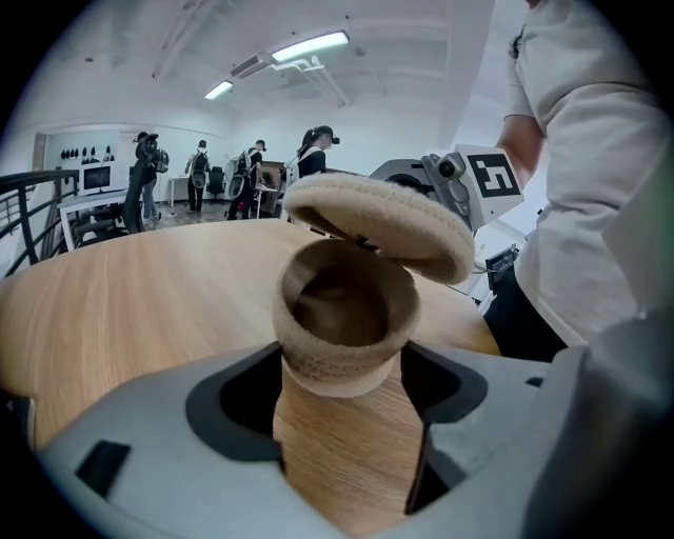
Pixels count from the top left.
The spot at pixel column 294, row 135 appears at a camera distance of 2.9 metres.
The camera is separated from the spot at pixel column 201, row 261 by 0.2 metres.
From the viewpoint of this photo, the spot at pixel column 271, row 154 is 3.3 metres away.
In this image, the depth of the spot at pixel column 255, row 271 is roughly 0.3 metres.
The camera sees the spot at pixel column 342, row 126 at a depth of 2.5 metres.
